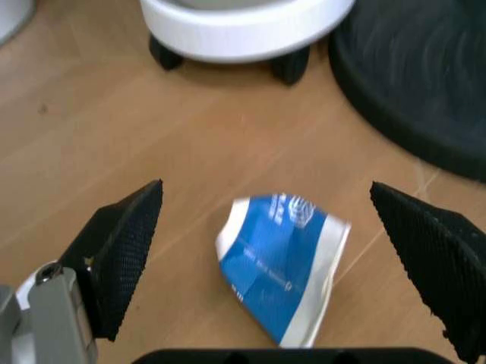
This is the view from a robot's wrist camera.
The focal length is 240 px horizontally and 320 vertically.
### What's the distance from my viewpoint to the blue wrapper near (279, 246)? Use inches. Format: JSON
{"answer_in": 8.9}

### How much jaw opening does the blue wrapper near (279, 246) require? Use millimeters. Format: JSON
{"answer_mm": 106}

